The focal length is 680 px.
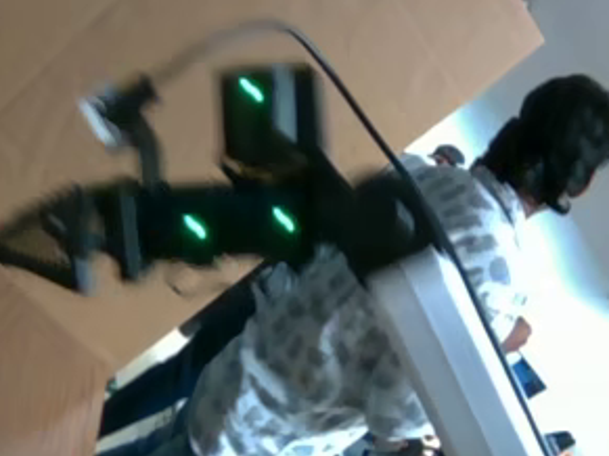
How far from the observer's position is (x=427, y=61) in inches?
36.43

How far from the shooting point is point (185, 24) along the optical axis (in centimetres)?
85.0

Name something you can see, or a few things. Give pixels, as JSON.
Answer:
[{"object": "person", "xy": [373, 335]}]

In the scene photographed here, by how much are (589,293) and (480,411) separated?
3.911 meters

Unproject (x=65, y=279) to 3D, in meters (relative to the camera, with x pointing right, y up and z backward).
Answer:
(-0.148, -0.032, -0.407)

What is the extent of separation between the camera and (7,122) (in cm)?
85.8

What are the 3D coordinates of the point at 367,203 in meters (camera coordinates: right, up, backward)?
(0.036, 0.014, -0.423)

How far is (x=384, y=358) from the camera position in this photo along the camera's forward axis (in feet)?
3.567

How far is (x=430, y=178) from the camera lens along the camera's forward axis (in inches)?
47.17

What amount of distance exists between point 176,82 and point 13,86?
0.688 feet

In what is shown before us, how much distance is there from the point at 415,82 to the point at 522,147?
1.295 ft

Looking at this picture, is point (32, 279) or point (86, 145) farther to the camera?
point (32, 279)

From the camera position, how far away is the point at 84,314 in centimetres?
99.5

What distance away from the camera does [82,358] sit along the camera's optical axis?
3.230 ft

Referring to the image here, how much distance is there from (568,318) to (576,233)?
529mm

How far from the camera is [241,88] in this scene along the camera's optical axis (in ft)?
1.416

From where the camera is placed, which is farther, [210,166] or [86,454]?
[210,166]
